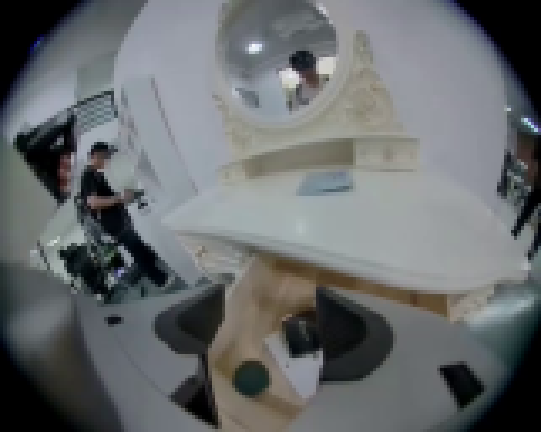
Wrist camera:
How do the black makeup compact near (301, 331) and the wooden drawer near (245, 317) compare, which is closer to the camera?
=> The black makeup compact.
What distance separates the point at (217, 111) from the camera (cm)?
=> 46.1 cm.
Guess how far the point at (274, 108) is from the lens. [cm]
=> 38.9 cm.
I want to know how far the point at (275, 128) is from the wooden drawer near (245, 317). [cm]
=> 57.0 cm.
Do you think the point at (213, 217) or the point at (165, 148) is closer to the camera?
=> The point at (213, 217).
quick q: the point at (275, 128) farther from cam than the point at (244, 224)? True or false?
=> True.
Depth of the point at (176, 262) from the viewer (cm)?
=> 92.9 cm.
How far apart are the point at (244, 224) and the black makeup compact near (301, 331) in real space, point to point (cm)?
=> 19.3 cm.
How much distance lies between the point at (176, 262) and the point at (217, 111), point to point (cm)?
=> 113.0 cm.
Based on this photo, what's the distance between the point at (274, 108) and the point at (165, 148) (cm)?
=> 95.6 cm.
